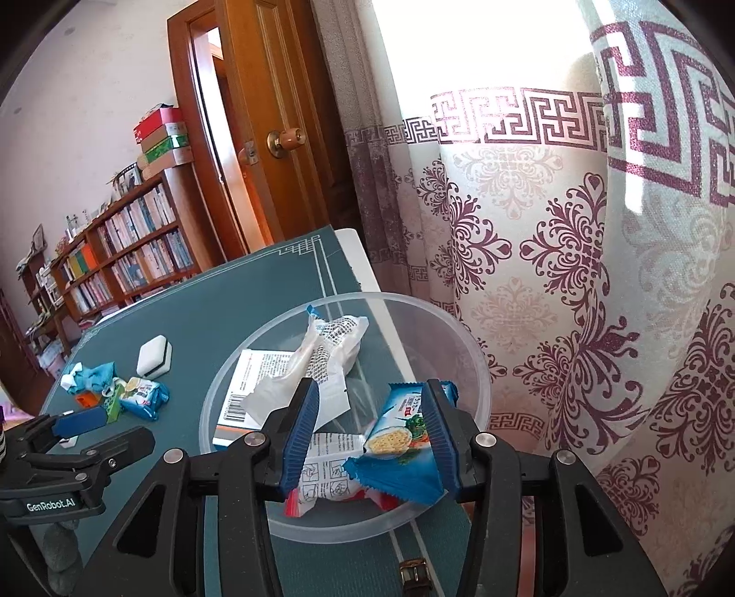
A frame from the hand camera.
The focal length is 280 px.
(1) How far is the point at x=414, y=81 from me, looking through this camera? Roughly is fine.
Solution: 37 centimeters
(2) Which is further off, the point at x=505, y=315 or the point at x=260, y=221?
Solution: the point at x=260, y=221
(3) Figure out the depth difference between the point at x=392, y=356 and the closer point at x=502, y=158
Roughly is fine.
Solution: 7 centimeters
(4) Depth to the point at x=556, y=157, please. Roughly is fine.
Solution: 17 centimeters
